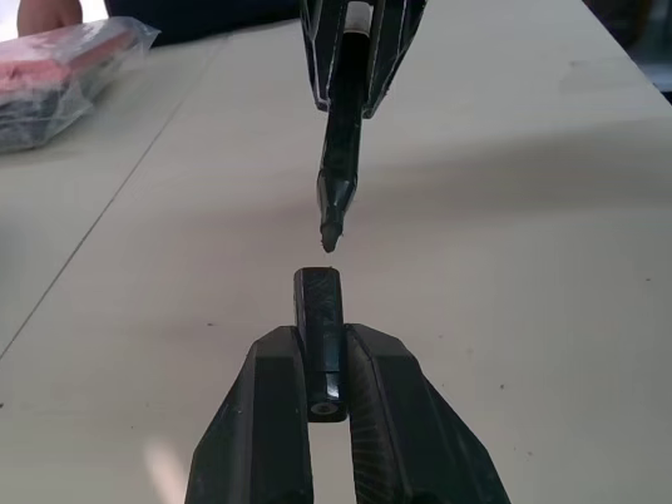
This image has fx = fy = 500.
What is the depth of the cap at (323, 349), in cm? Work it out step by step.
Physical size ~ 3.1 cm
Opposite edges: (314, 267), (331, 422)
Size in the image = sqrt((331 - 314)**2 + (422 - 267)**2) = 156 px
Distance from the camera = focal length * physical size / size in the image = 500 * 3.1 / 156 = 9.9 cm
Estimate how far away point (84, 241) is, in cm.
34.0
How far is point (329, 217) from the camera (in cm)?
13.4
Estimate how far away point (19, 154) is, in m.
0.483
